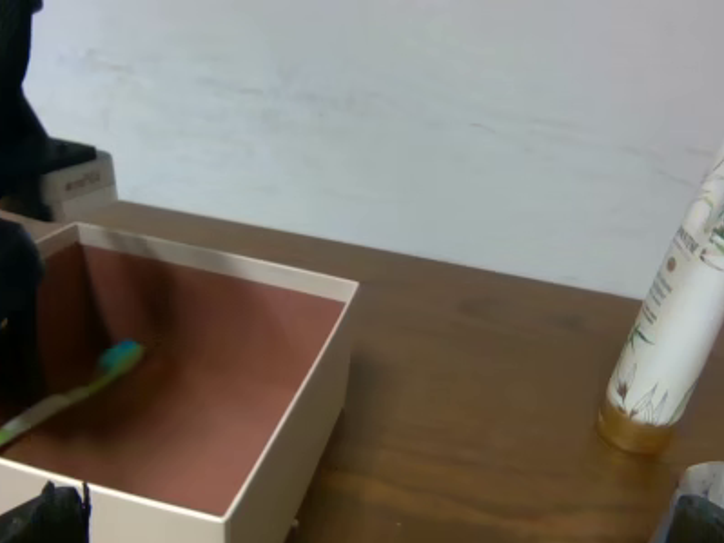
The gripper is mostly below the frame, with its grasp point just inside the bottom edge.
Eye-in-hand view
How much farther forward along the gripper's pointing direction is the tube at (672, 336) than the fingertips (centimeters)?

Around 23.2 cm.

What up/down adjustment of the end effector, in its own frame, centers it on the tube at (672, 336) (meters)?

Down: 0.075 m.

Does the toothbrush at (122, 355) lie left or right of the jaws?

Left.

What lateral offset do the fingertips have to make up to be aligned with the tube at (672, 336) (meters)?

Right: 0.169 m.

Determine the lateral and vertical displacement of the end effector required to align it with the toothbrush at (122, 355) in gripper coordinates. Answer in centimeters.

Left: 17.1 cm, down: 11.2 cm.

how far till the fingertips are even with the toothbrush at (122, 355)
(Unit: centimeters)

Around 27.8 cm.

